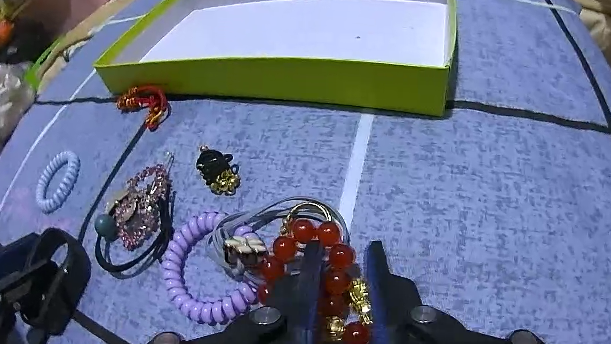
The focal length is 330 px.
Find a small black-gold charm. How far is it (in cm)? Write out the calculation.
Pixel: (214, 166)
Opposite edges: (211, 190), (223, 153)
Size in the image = √((223 − 211)² + (190 − 153)²) = 39 px
True size ≈ 2.0 cm
Depth = focal length × true size / size in the image = 330 × 2.0 / 39 = 16.9 cm
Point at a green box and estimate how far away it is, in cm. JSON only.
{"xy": [315, 9], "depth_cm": 26.4}
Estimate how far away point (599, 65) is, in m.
0.187
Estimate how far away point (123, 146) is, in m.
0.194
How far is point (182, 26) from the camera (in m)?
0.294
